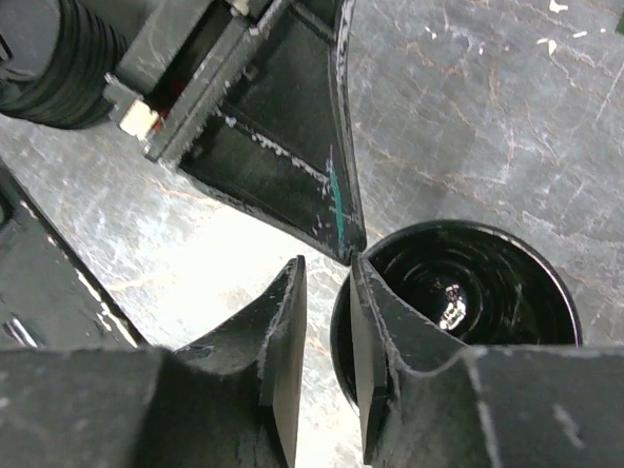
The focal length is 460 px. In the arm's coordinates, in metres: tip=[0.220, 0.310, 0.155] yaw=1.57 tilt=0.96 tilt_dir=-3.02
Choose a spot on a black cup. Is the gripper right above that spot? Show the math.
Black cup: pixel (445, 286)
Going straight down, the gripper lands at: (369, 255)
Gap right in the image: about 0.045 m
Gap up in the image: about -0.015 m
Image right, in the arm's axes = (cos(yaw), sin(yaw)) = (cos(1.57), sin(1.57)) = (0.001, 1.000)
Image up, in the arm's axes = (-sin(yaw), cos(yaw)) = (-1.000, 0.001)
Move = gap right * image right + gap up * image up = 0.045 * (0.001, 1.000) + (-0.015) * (-1.000, 0.001) = (0.015, 0.045) m
Goal = tip + move = (0.220, 0.310) + (0.015, 0.045) = (0.235, 0.355) m
Distance to move = sqrt(0.015^2 + 0.045^2) = 0.047 m
Lined up (within 0.02 m)? 0.047 >= 0.02, so no
